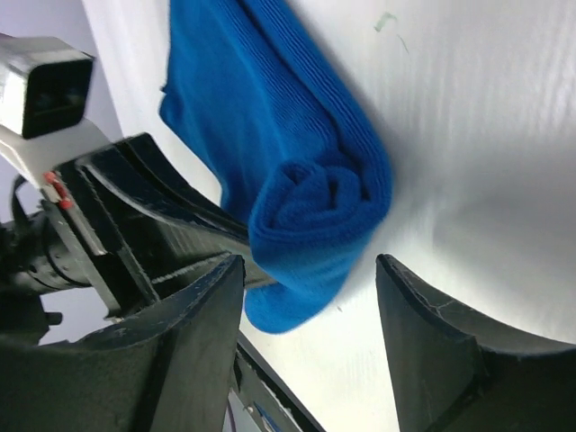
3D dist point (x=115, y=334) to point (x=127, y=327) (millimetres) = 5
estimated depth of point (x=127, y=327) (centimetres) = 8.2
